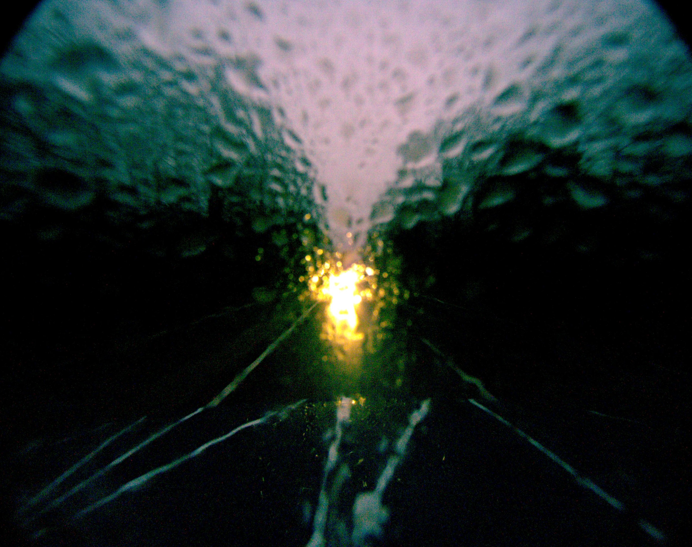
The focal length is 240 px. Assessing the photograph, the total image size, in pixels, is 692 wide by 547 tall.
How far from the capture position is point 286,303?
48.9 ft

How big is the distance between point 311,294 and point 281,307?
7.67 m

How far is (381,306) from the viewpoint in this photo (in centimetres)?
1100

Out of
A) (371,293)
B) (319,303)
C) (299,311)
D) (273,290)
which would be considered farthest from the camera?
(273,290)

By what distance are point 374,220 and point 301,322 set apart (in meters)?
69.1

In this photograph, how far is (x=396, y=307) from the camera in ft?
36.0

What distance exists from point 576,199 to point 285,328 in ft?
57.0

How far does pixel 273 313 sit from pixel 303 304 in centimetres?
255

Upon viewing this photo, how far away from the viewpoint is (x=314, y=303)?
1345cm

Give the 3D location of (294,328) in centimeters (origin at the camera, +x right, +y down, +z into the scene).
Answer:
(-167, 163, 766)

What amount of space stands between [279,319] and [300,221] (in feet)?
111

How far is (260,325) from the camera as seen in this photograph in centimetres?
858

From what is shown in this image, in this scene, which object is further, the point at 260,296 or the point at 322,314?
the point at 260,296

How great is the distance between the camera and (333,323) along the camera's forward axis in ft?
26.1

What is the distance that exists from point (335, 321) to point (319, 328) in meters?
0.94

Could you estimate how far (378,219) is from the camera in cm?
7444

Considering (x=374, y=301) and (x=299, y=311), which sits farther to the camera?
(x=374, y=301)

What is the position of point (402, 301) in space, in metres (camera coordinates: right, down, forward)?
(2.95, 1.36, 12.97)

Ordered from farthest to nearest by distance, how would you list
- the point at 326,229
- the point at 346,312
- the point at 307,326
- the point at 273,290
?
the point at 326,229, the point at 273,290, the point at 346,312, the point at 307,326

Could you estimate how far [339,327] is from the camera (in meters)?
7.47

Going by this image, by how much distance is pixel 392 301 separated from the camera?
12.9 m

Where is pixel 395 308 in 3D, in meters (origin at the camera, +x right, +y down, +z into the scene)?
(2.12, 1.40, 10.67)
